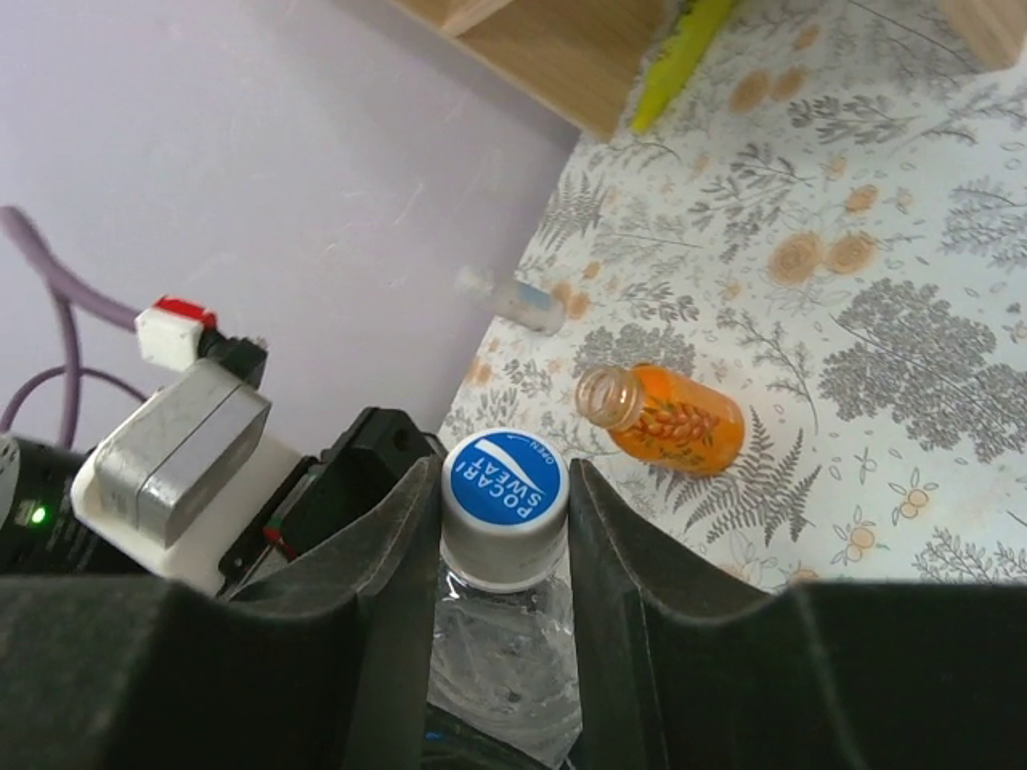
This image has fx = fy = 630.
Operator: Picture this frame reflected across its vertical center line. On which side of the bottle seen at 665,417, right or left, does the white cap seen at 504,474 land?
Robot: Right.
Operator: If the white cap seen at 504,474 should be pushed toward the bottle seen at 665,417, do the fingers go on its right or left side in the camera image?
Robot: Left.
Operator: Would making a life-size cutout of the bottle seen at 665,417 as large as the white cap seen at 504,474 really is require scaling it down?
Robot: Yes.
